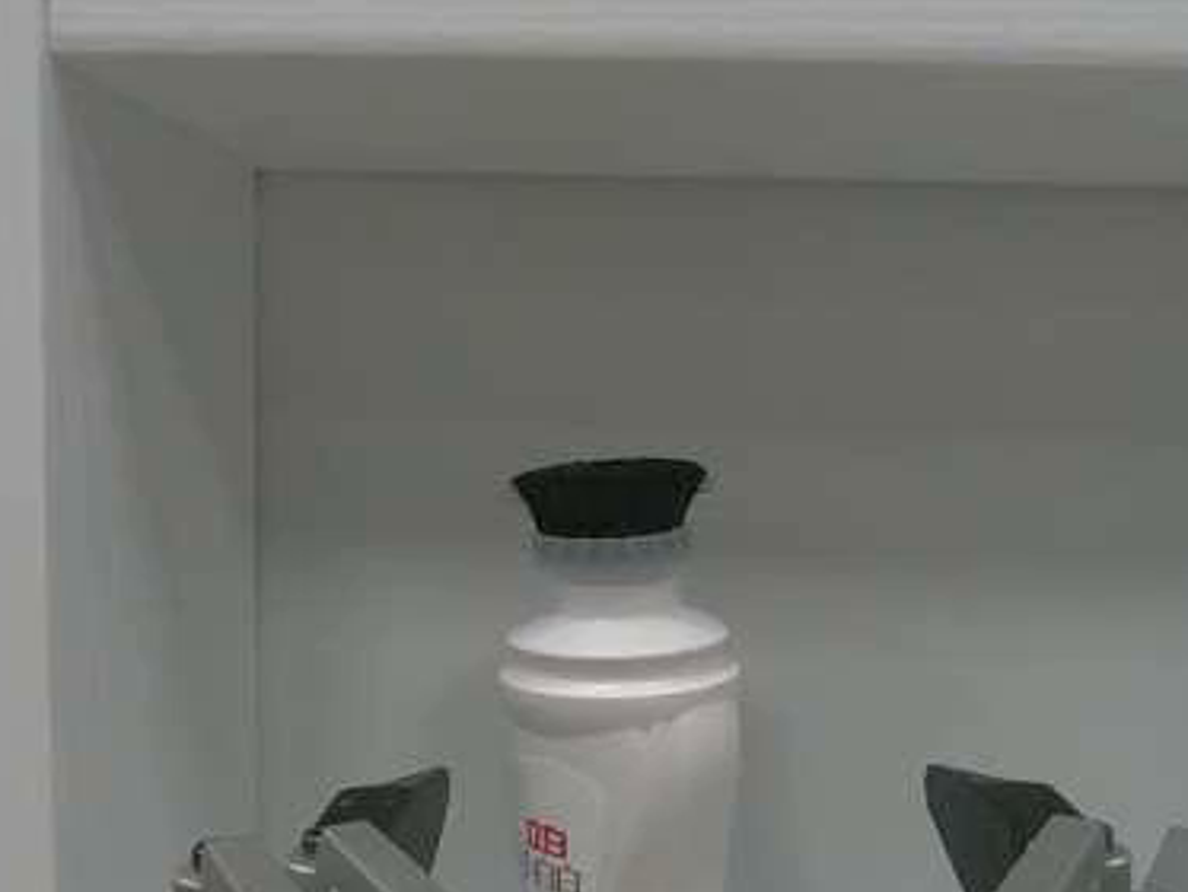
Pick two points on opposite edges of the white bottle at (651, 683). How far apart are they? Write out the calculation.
Actual span ≈ 4.0 cm
Opposite edges: (498, 683), (740, 683)
Apparent span = 740 - 498 = 242 px
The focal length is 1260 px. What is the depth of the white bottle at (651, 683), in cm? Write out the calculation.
Depth = focal length · actual span / apparent span = 1260 · 4.0 / 242 = 20.8 cm
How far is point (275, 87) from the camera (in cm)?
19.7
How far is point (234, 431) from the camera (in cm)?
26.2
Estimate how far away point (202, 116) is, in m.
0.22
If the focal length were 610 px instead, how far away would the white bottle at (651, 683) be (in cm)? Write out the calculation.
Depth = focal length · actual span / apparent span = 610 · 4.0 / 242 = 10.1 cm
